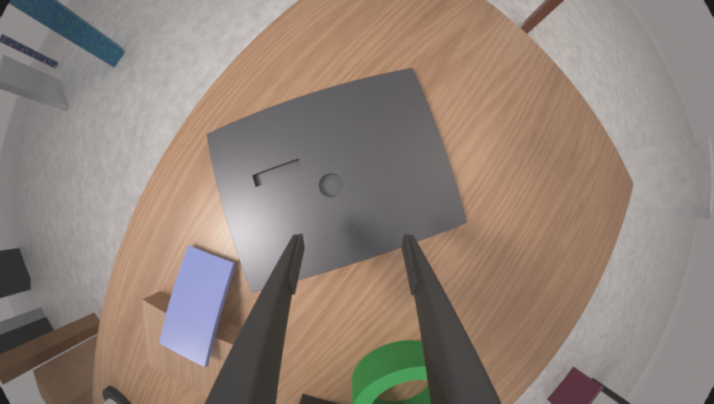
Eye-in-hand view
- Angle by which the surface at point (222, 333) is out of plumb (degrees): 0
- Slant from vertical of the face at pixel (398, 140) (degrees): 90
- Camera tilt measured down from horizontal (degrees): 87
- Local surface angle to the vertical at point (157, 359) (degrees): 90
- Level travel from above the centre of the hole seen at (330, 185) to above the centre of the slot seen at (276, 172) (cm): 5
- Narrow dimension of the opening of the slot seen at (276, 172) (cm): 1
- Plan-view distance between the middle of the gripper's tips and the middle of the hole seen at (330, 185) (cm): 4
